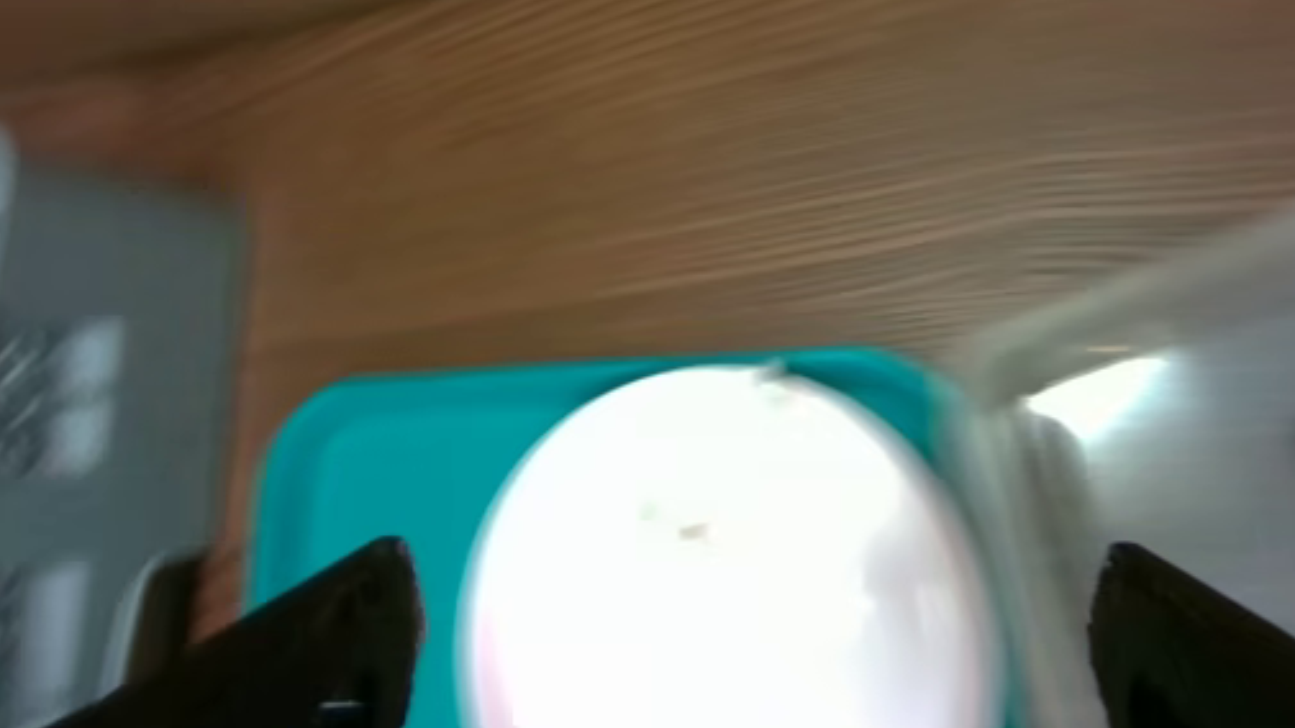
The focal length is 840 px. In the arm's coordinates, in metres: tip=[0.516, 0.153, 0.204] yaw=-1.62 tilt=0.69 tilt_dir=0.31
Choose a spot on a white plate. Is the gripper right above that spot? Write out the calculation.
White plate: pixel (721, 590)
Going straight down, the gripper lands at: (912, 504)
Offset right in the picture ≈ -0.070 m
Offset up in the picture ≈ -0.031 m
Picture right, in the arm's axes = (cos(yaw), sin(yaw)) = (cos(-1.62), sin(-1.62)) = (-0.049, -0.999)
Picture up, in the arm's axes = (-sin(yaw), cos(yaw)) = (0.999, -0.049)
Move = offset right * picture right + offset up * picture up = -0.070 * (-0.049, -0.999) + (-0.031) * (0.999, -0.049) = (-0.028, 0.071) m
New position = tip + move = (0.516, 0.153) + (-0.028, 0.071) = (0.488, 0.224) m
Length of the move = sqrt((-0.028)^2 + 0.071^2) = 0.076 m
Lined up (within 0.02 m)? 0.076 >= 0.02, so no
